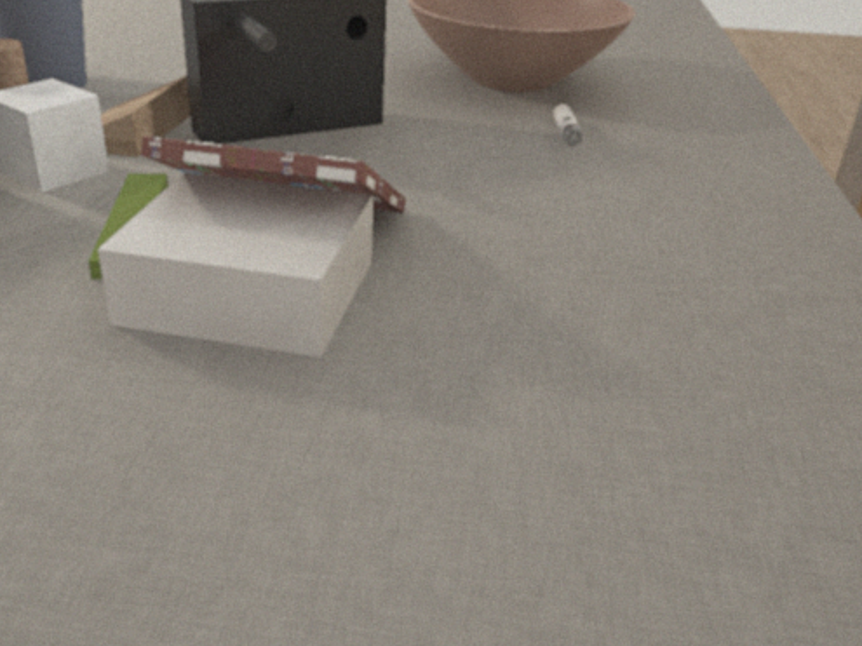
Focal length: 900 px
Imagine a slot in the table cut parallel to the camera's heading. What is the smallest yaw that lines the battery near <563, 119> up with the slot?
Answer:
4°.
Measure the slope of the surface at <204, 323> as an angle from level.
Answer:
90°.
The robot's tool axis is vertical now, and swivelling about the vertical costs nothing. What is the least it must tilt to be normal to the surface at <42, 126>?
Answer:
90°.
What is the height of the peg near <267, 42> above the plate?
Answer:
4.0 centimeters.
